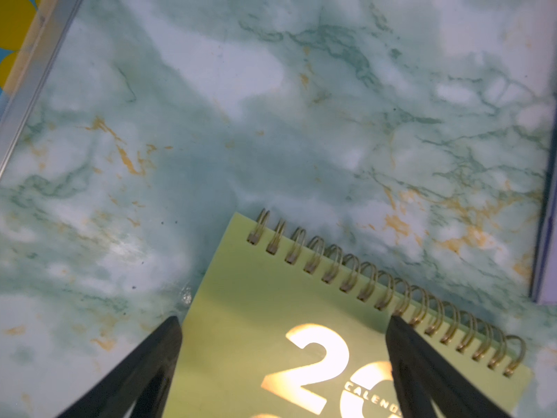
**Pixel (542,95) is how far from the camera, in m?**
About 0.104 metres

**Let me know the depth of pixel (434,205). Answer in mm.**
About 110 millimetres

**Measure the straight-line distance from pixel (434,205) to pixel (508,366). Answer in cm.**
About 7.8 centimetres

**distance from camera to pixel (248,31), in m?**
About 0.094 metres

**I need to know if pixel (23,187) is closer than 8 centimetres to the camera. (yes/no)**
No

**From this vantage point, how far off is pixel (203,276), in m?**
About 0.110 metres

